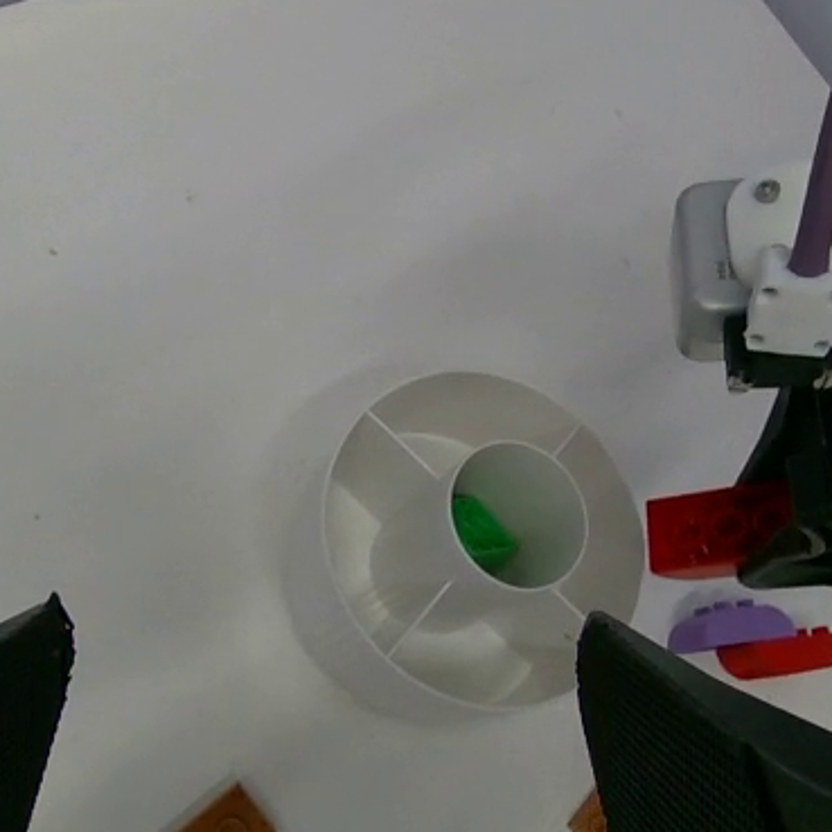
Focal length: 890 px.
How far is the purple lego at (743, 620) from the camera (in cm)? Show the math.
Actual span ≈ 6.3 cm
Endpoints: (670, 633), (786, 614)
Apparent span = √((786 - 670)² + (633 - 614)²) = 118 px
Depth = focal length × actual span / apparent span = 890 × 6.3 / 118 = 47.5 cm
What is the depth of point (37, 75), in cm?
47.6
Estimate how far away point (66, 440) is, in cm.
42.3
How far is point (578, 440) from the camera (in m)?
0.404
